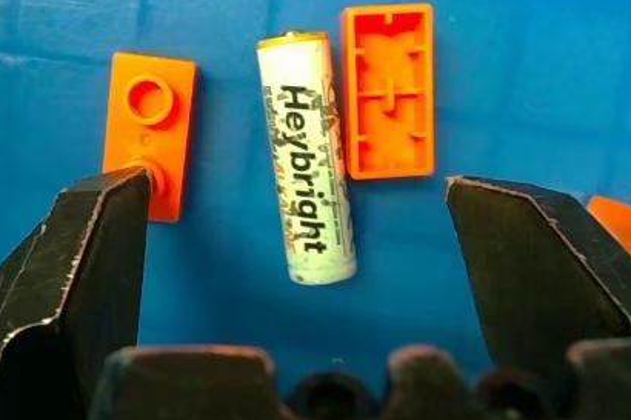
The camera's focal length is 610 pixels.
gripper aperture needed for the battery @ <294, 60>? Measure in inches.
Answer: 0.5 in
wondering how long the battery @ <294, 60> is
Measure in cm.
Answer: 5.0 cm
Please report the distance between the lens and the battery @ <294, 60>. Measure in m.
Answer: 0.115 m
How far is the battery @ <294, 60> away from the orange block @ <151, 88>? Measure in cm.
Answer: 2.8 cm
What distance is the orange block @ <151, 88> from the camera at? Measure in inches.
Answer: 4.6 in
